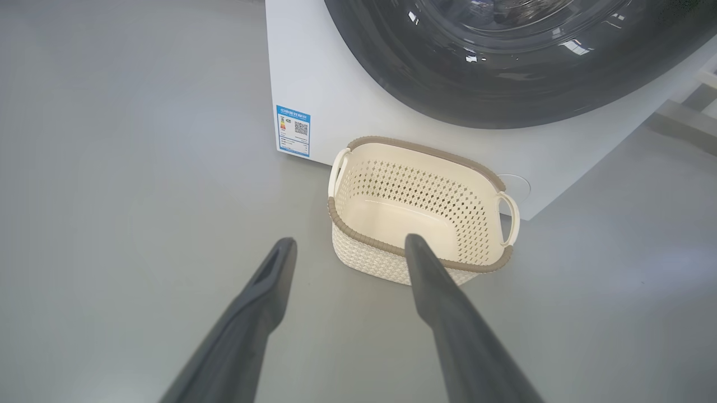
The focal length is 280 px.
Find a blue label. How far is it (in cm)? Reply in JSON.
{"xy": [292, 130], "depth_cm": 51.6}
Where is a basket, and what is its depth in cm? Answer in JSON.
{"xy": [425, 191], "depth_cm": 54.3}
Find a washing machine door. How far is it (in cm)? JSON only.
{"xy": [448, 95], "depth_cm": 36.6}
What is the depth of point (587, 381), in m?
0.42
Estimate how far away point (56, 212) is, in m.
0.43
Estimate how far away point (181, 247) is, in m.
0.43
